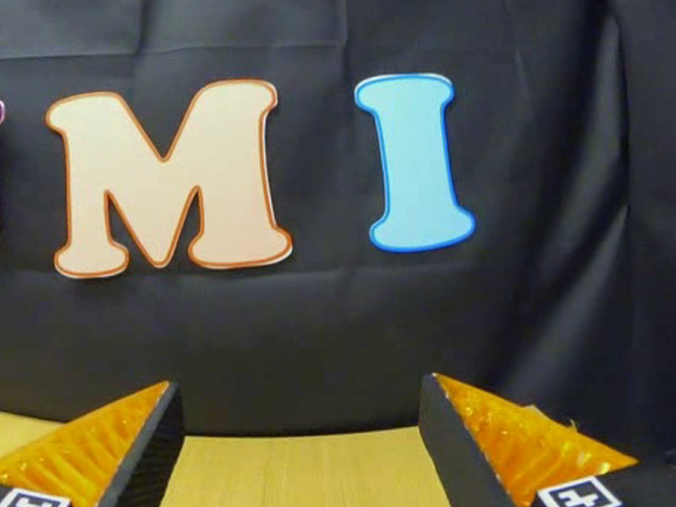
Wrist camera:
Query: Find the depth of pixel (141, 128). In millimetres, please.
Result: about 680 millimetres
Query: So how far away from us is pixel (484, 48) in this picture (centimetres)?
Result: about 73.2 centimetres
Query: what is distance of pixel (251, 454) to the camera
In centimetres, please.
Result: about 69.6 centimetres
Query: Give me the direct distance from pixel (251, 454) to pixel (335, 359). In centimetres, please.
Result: about 23.0 centimetres
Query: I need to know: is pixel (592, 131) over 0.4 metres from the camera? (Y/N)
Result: Y
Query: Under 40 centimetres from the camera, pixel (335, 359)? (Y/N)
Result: N
